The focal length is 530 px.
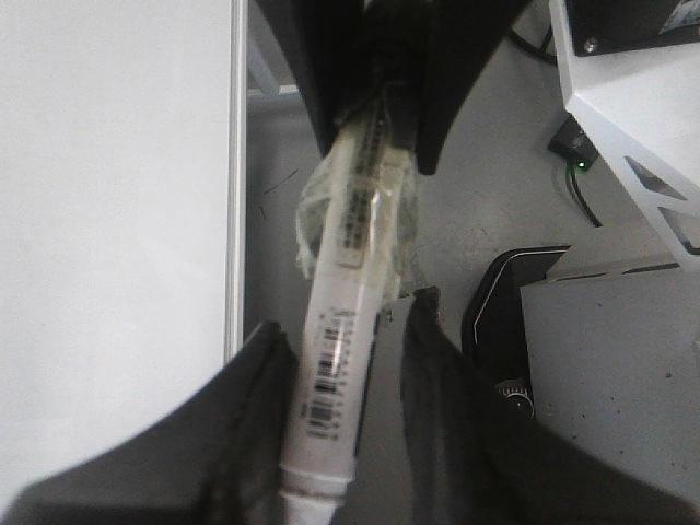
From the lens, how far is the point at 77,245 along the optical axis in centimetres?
34.3

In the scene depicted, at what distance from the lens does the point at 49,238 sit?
1.087 ft

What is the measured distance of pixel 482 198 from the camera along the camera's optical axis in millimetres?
1146

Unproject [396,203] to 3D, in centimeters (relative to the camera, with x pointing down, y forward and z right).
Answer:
(-0.8, 11.8, 1.0)

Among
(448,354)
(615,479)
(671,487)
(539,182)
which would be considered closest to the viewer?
(615,479)

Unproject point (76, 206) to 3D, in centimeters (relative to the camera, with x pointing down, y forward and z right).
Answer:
(-2.1, 34.7, -17.6)

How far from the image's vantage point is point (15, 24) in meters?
0.335

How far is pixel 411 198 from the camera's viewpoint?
12.7 centimetres

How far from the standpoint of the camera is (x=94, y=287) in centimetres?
34.7

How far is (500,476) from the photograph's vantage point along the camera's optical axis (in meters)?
0.065

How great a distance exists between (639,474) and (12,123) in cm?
65.4

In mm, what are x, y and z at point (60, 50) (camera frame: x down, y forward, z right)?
(-123, 355, -191)

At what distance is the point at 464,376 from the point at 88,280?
1.028 feet

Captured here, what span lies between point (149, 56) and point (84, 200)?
12.6cm

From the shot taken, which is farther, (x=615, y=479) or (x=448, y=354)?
(x=448, y=354)

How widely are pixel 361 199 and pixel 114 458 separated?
0.067 m

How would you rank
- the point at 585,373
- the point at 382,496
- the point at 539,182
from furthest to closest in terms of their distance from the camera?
1. the point at 539,182
2. the point at 382,496
3. the point at 585,373

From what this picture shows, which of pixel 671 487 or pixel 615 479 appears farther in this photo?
pixel 671 487

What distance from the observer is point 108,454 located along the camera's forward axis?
0.068 meters

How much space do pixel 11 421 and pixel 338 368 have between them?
0.911 ft

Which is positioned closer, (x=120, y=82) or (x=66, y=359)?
(x=66, y=359)

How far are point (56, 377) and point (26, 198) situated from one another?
10.9 cm

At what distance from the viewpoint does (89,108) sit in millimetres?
364
